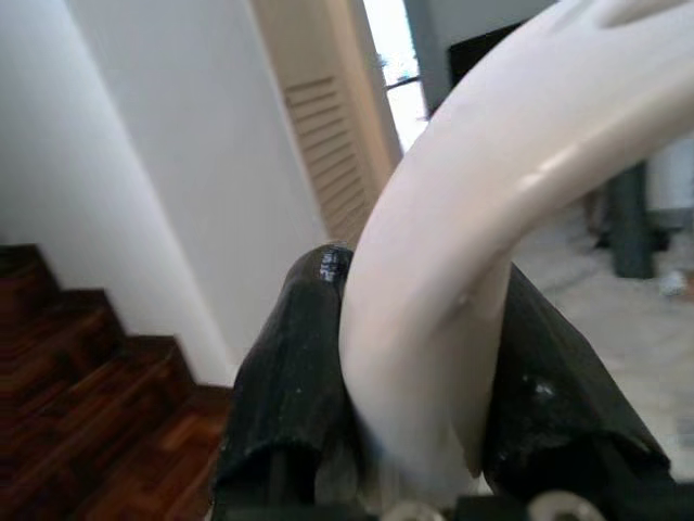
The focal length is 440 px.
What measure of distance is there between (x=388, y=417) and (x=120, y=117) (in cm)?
90.2

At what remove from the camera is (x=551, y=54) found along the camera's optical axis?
75 millimetres

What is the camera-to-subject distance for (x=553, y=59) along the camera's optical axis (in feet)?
0.242

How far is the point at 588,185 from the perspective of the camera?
7.1cm

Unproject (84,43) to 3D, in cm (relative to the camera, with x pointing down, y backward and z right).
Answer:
(-36.7, -77.5, -46.2)

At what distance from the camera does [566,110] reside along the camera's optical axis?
0.227 feet

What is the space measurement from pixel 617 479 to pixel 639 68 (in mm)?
71

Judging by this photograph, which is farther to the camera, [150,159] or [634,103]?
[150,159]

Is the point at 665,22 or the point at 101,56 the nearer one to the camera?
the point at 665,22

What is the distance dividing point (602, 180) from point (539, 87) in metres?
0.019

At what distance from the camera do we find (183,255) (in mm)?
900

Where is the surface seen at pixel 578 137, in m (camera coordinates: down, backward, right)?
(-0.018, -0.067, 0.035)

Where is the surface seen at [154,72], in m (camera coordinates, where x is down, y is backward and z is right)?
(-0.353, -0.860, -0.376)

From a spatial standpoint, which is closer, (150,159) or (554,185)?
(554,185)

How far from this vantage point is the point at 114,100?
806mm

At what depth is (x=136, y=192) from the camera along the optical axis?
2.856 ft

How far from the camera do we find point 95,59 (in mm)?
786

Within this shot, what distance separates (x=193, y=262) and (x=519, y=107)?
914mm

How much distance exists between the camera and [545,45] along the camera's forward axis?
76 millimetres

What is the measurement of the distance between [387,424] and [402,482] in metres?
0.011

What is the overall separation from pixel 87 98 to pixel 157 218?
0.251m
